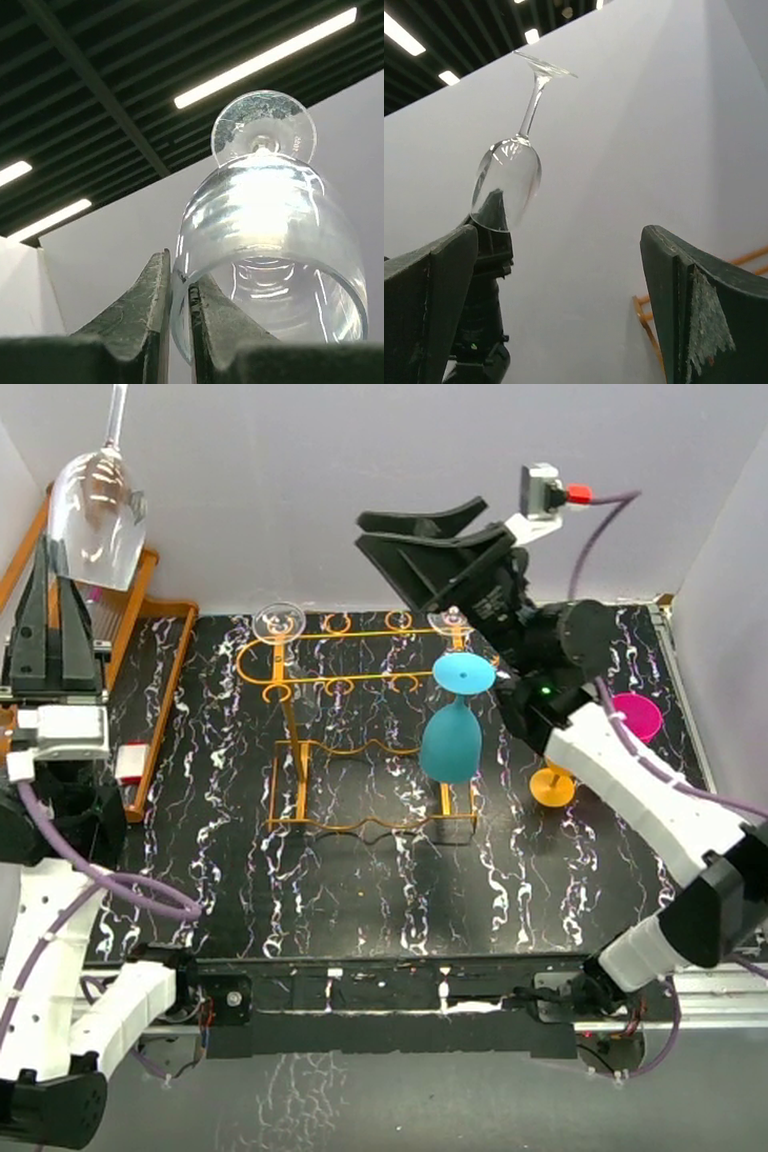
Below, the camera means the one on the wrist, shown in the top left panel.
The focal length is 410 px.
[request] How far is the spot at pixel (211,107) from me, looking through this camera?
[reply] about 275.8 centimetres
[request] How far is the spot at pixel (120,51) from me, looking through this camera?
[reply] about 209.2 centimetres
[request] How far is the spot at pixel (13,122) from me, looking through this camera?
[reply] about 218.9 centimetres
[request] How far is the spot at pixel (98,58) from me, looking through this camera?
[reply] about 210.1 centimetres
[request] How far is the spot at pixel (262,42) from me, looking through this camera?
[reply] about 247.8 centimetres
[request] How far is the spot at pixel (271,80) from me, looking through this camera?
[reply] about 274.3 centimetres
